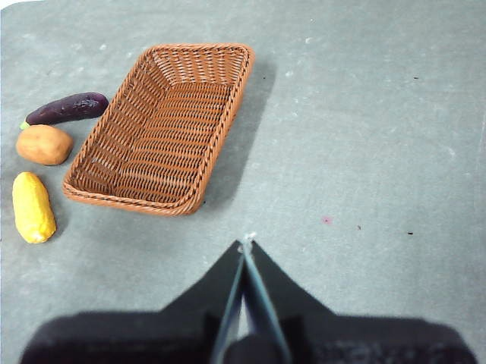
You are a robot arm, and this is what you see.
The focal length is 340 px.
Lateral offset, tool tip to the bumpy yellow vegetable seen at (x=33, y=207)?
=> Left 0.286 metres
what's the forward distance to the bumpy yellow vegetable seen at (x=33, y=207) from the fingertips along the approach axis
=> 0.299 metres
